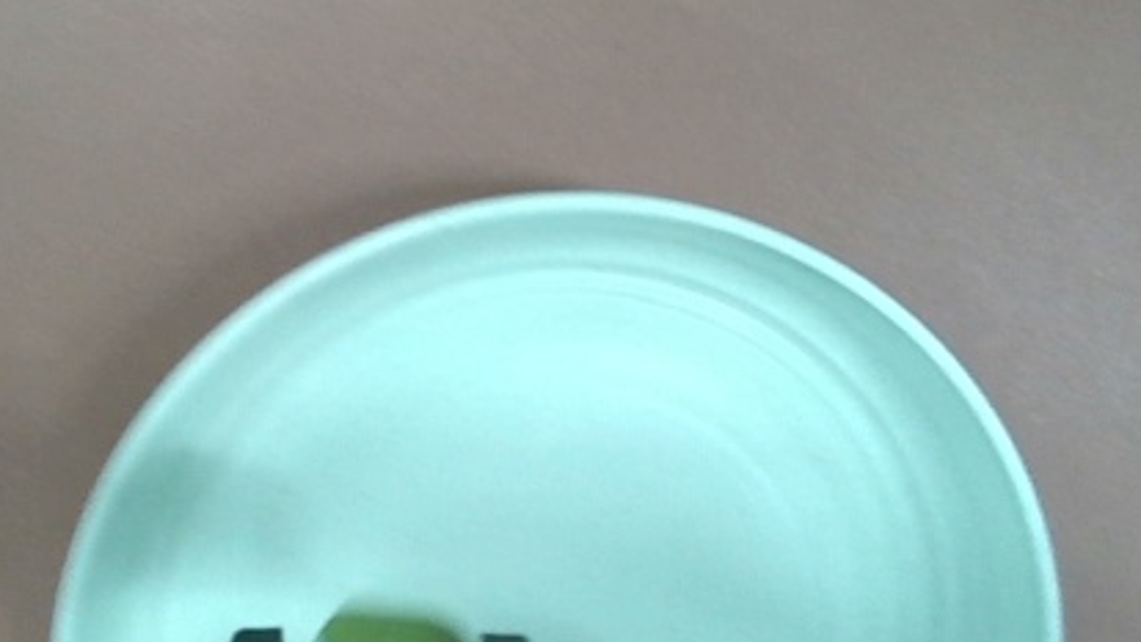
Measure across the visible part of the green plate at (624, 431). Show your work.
Physical size ≈ 19.2 cm
Edge pixels: (55, 623), (1043, 527)
Size in the image = √((1043 - 55)² + (623 - 527)²) = 993 px
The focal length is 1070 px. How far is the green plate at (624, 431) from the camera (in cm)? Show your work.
Distance from the camera = focal length × physical size / size in the image = 1070 × 19.2 / 993 = 20.7 cm
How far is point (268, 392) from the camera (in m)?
0.209
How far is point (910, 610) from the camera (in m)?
0.224
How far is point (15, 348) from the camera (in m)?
0.218
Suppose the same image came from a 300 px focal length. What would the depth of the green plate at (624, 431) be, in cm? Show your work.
Distance from the camera = focal length × physical size / size in the image = 300 × 19.2 / 993 = 5.8 cm
